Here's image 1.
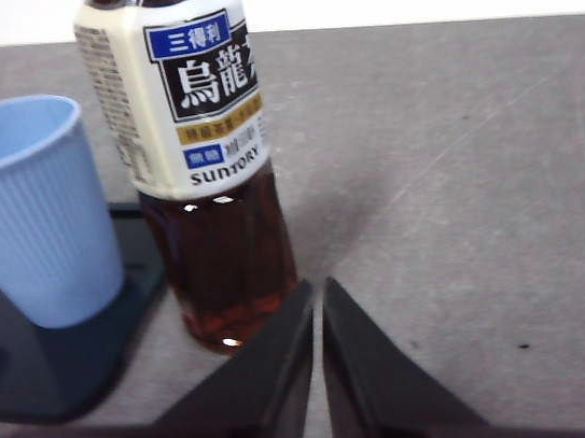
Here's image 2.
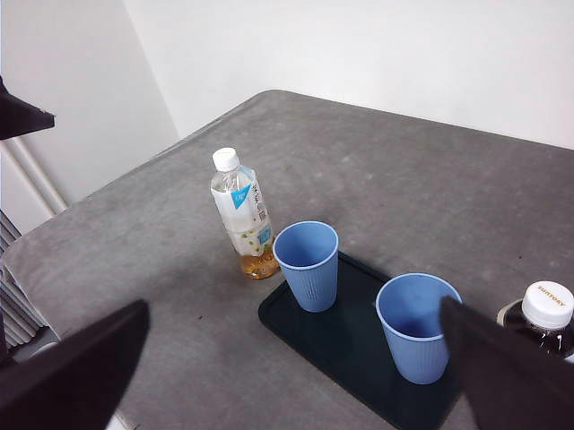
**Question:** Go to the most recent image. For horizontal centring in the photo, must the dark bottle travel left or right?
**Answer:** Left.

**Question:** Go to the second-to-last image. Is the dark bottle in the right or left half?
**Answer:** Left.

